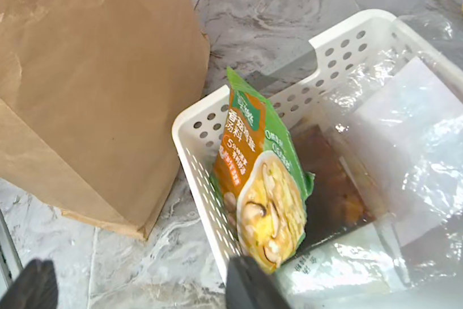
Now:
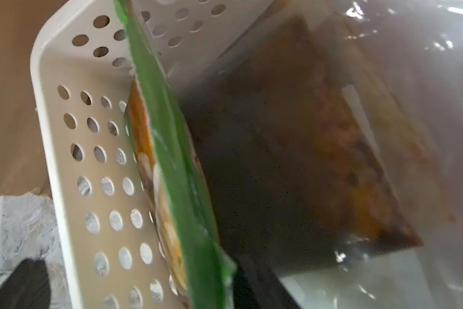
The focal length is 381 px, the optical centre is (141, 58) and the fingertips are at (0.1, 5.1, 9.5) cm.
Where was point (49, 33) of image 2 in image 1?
[185, 116]
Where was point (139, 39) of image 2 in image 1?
[267, 113]
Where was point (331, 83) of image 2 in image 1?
[333, 155]
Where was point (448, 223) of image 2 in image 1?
[387, 213]
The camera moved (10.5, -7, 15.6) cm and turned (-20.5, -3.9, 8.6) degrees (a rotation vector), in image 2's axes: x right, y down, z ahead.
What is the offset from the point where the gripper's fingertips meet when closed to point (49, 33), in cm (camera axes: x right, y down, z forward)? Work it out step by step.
Same point in image 1: (185, 116)
Lens distortion: small
Without the rotation = (185, 116) rotated by (20.5, 3.9, -8.6) degrees = (210, -31)
Shift in x = 210 - 49 = 161 px
Pixels from centre = 210 - 141 = 69 px
Depth = (focal length × move right - pixels from centre × move ahead) / shift = (381 × 10.5 - 69 × 15.6) / 161 = (4000.5 - 1076.4) / 161 = 2924.1 / 161 = 18.2 cm
Right of the camera = (x - centre x) × depth / focal length = (49 - 141) × 18.2 / 381 = -4.4 cm
Down from the camera = (y - centre y) × depth / focal length = (33 - 58) × 18.2 / 381 = -1.2 cm
From the fingertips = (right, down, depth) - fingertips = (-4.4, -1.2, 18.2) - (0.1, 5.1, 9.5) = (-4.5, -6.3, 8.7) cm
Between the fingers? no
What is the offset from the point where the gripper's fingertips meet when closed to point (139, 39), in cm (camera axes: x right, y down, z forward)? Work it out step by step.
Same point in image 1: (267, 113)
Lens distortion: small
Without the rotation = (267, 113) rotated by (20.5, 3.9, -8.6) degrees = (296, -48)
Shift in x = 296 - 139 = 157 px
Pixels from centre = 296 - 141 = 155 px
Depth = (focal length × move right - pixels from centre × move ahead) / shift = (381 × 10.5 - 155 × 15.6) / 157 = (4000.5 - 2418) / 157 = 1582.5 / 157 = 10.1 cm
Right of the camera = (x - centre x) × depth / focal length = (139 - 141) × 10.1 / 381 = -0.1 cm
Down from the camera = (y - centre y) × depth / focal length = (39 - 58) × 10.1 / 381 = -0.5 cm
From the fingertips = (right, down, depth) - fingertips = (-0.1, -0.5, 10.1) - (0.1, 5.1, 9.5) = (-0.2, -5.6, 0.6) cm
Between the fingers? no
